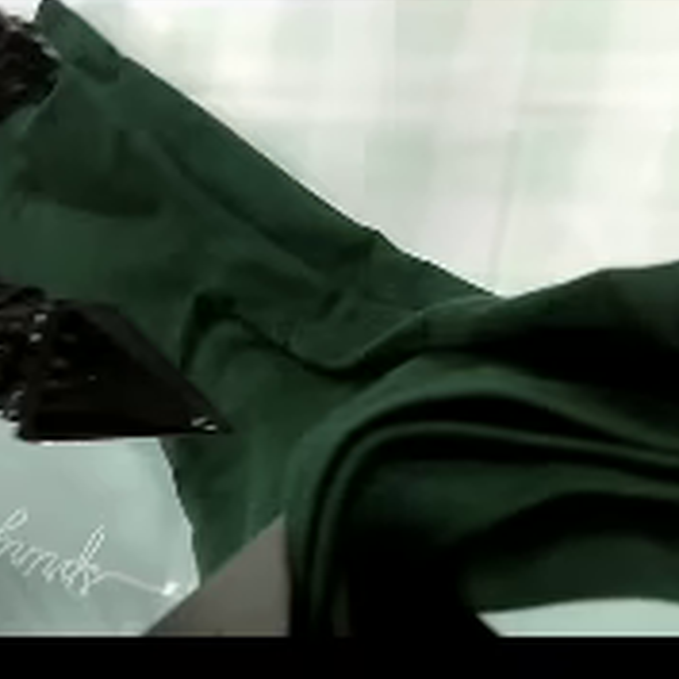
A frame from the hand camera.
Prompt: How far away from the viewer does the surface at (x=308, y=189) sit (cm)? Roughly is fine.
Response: 50 cm or so.

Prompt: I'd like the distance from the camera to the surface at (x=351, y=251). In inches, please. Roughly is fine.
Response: The camera is 19 in from the surface at (x=351, y=251).

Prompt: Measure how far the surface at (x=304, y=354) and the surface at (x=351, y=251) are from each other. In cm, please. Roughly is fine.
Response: Close to 6 cm.

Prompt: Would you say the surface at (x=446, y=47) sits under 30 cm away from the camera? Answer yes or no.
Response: No

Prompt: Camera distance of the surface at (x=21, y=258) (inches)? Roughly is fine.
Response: Looks like 22 in.

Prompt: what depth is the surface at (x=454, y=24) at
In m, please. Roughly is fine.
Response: The depth is 0.47 m.

